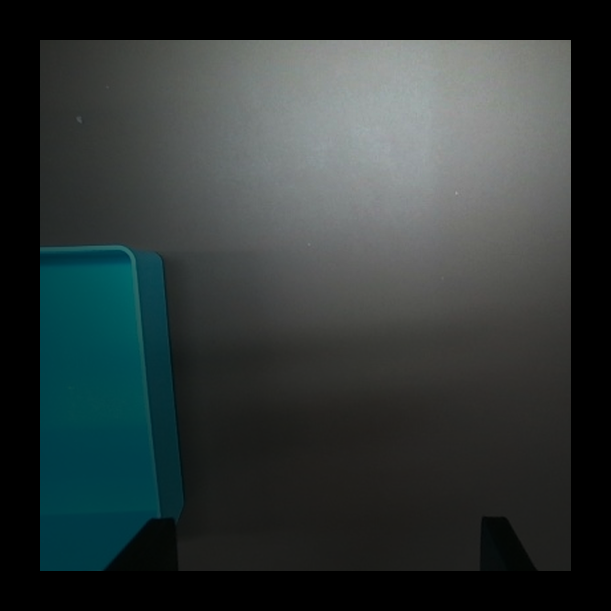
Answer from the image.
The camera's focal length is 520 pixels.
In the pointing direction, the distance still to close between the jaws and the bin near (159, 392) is 34.8cm.
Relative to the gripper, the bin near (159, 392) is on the left.
